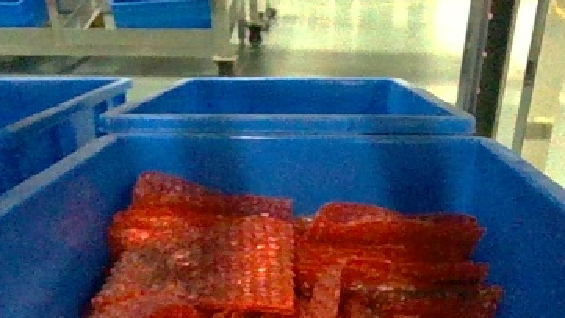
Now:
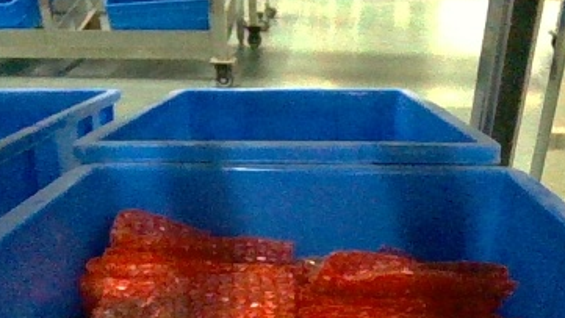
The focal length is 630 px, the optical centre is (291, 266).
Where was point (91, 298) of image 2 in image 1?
[118, 244]
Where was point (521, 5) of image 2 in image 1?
[500, 0]
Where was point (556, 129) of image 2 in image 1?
[536, 118]
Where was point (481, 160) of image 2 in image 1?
[458, 131]
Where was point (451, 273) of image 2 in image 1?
[427, 222]
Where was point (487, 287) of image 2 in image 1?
[459, 234]
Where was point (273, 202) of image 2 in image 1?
[275, 168]
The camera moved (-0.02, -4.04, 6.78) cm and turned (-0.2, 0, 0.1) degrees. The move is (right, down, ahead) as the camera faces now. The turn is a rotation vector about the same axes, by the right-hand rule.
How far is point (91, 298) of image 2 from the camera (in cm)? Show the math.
In image 1: (118, 244)
Lens distortion: small
With the camera's turn undone = (118, 244) rotated by (0.2, 0, -0.1) degrees = (118, 242)
Disparity in y = 242 - 298 = -56 px
Pixels from centre = 242 - 266 = -24 px
Depth = (focal length * move down - pixels from centre * move ahead) / disparity = (630 * (-4.04) - (-24) * 6.78) / (-56) = (-2545.2 - (-162.72)) / (-56) = -2382.48 / (-56) = 42.5 cm
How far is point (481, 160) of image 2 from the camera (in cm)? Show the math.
In image 1: (458, 131)
Lens distortion: small
With the camera's turn undone = (458, 131) rotated by (0.2, 0, -0.1) degrees = (458, 128)
Disparity in y = 128 - 160 = -32 px
Pixels from centre = 128 - 266 = -138 px
Depth = (focal length * move down - pixels from centre * move ahead) / disparity = (630 * (-4.04) - (-138) * 6.78) / (-32) = (-2545.2 - (-935.64)) / (-32) = -1609.56 / (-32) = 50.3 cm
